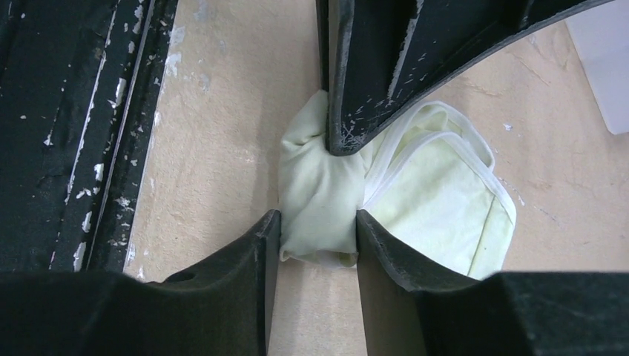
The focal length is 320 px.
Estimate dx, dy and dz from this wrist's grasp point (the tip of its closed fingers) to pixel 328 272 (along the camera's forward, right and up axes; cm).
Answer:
(2.1, 0.6, -3.2)

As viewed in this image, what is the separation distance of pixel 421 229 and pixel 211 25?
0.16m

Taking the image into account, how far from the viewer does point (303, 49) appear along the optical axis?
7.03 inches

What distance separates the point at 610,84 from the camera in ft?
0.87

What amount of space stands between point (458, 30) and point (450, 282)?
8.7 centimetres

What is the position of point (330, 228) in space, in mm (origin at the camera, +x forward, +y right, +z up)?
(142, 4, -20)

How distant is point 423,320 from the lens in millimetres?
51

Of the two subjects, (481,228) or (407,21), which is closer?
(407,21)

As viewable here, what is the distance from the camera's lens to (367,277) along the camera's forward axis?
0.333 ft

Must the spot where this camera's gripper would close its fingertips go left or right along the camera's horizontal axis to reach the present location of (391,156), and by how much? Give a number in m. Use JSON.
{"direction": "right", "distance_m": 0.042}

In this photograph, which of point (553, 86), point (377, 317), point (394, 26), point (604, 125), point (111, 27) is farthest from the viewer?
point (604, 125)

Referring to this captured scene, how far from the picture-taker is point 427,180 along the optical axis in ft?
0.65

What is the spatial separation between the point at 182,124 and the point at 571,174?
287 millimetres

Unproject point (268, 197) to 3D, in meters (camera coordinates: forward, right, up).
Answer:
(0.163, -0.026, -0.007)

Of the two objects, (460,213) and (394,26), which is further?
(460,213)

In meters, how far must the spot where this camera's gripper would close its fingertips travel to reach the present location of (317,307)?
0.05

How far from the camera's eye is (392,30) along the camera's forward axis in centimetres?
10.8

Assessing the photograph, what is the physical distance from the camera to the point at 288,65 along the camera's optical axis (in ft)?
0.57

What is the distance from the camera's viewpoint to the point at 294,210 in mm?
143

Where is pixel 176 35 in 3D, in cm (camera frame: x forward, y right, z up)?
(15.4, -6.9, 7.1)

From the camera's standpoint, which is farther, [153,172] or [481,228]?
[481,228]

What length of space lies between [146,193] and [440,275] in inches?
4.98

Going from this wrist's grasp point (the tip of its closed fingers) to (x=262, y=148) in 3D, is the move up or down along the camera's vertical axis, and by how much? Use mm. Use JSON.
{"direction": "up", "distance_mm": 33}

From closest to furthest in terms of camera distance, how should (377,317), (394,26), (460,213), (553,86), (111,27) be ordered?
(377,317) → (394,26) → (111,27) → (460,213) → (553,86)

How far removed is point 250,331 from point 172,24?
0.15 m

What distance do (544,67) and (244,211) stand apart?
263 millimetres

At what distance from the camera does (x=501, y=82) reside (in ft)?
0.77
